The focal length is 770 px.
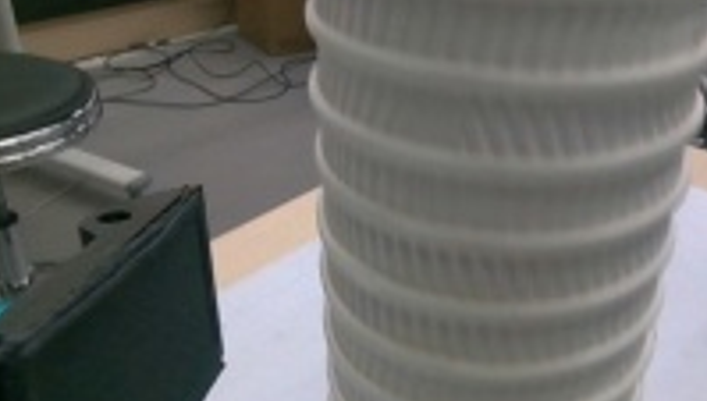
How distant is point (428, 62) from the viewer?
119 millimetres

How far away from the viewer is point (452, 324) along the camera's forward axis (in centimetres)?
14.1

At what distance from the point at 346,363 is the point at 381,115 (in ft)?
0.210

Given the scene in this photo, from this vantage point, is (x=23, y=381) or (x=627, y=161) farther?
(x=627, y=161)

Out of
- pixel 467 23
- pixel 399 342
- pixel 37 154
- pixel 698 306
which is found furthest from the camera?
pixel 37 154

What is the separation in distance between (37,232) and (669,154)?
177.5 cm

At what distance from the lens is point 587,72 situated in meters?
0.115

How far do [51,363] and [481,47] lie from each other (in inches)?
2.86

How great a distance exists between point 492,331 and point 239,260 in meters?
0.401

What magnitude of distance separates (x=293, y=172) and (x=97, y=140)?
0.555m

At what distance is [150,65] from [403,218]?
2.655 meters

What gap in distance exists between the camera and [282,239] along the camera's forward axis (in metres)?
0.551

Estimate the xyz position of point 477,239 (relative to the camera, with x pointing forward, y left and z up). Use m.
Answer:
(0.130, -0.021, -0.007)

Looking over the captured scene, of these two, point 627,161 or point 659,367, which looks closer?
point 627,161

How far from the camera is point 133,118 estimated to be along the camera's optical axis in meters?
2.286

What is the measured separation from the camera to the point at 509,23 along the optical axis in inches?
4.41

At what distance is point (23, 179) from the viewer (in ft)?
6.433

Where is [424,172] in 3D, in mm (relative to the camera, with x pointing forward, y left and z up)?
(128, -12, 5)

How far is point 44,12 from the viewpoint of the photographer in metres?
2.572

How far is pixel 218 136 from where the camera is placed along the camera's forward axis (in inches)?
86.09

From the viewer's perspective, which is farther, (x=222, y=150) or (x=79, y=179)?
(x=222, y=150)

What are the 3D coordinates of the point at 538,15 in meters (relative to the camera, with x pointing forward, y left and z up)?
(0.111, -0.027, 0.027)

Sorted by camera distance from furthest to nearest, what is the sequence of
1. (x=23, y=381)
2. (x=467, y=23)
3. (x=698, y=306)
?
(x=698, y=306) → (x=467, y=23) → (x=23, y=381)
